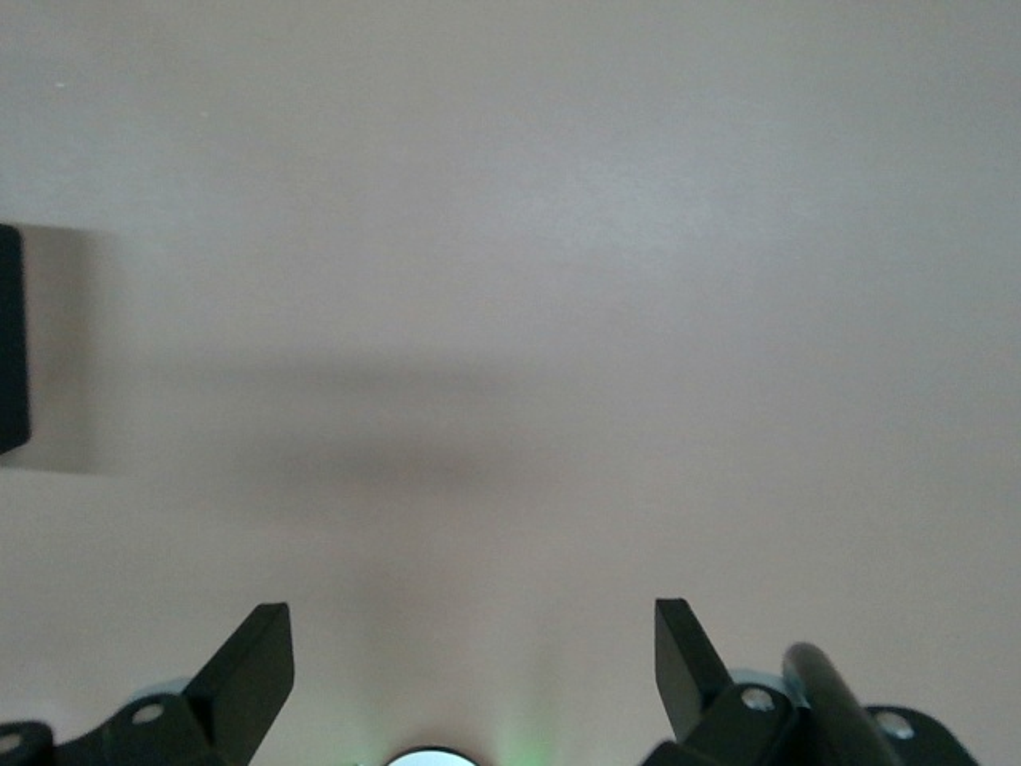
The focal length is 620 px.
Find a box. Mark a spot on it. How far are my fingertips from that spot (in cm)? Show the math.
Where the fingertips would meet: pixel (473, 610), depth: about 16.4 cm
Box: pixel (10, 339), depth: about 58.8 cm
Forward = object depth - fingertip depth = 58.8 - 16.4 = 42.4 cm
Right of the fingertips: about -47.4 cm
Down from the fingertips: about -10.4 cm
Total distance = sqrt(forward^2 + right^2 + down^2) = sqrt(42.4^2 + (-47.4)^2 + (-10.4)^2) = 64.4 cm
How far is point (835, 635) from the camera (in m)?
0.651
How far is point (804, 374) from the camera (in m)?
0.603
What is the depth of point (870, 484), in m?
0.621
